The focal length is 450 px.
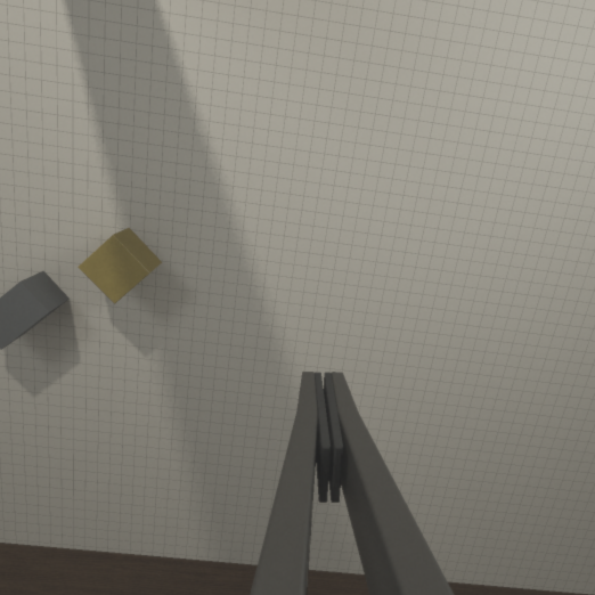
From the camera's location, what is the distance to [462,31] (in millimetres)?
402

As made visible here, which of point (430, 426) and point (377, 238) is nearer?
point (377, 238)

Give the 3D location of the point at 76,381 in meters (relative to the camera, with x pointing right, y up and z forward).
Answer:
(-0.239, -0.091, 0.486)

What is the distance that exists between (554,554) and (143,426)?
53.9cm

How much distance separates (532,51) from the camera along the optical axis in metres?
0.41

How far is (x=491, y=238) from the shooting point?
0.46 metres

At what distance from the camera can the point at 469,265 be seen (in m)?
0.46

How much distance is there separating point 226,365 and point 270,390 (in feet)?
0.19

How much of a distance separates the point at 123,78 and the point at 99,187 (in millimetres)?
101

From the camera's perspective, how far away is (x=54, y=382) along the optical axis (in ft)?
1.59

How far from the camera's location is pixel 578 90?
0.42 m

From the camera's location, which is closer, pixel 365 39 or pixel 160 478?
pixel 365 39

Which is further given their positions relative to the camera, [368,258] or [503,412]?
[503,412]

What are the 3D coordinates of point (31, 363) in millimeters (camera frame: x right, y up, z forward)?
(-284, -70, 478)

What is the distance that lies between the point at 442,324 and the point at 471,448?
6.38 inches

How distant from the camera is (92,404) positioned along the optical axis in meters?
0.49

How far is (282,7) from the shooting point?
1.283 feet
